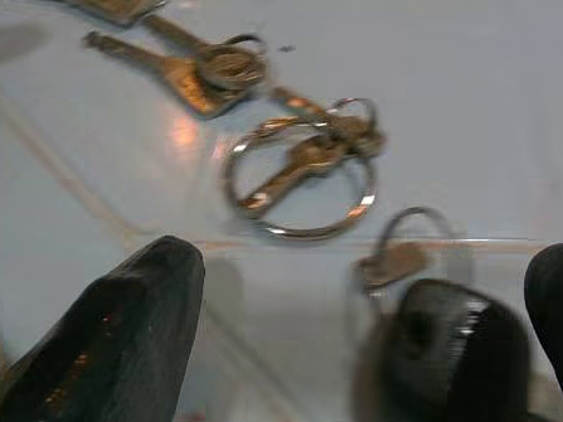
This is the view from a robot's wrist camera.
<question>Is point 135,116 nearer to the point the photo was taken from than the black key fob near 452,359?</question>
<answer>nope</answer>
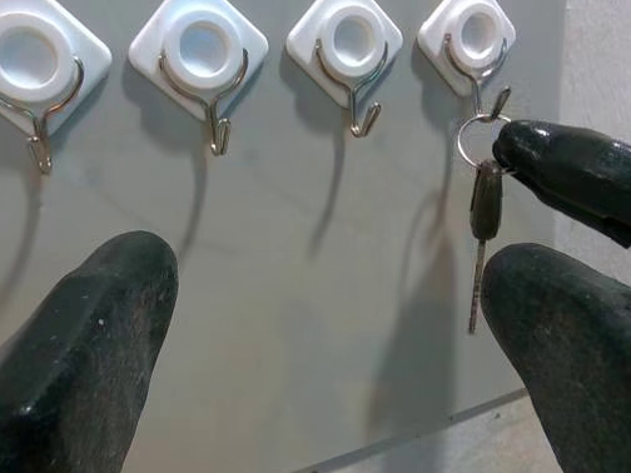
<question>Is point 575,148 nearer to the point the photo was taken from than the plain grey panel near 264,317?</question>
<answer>yep</answer>
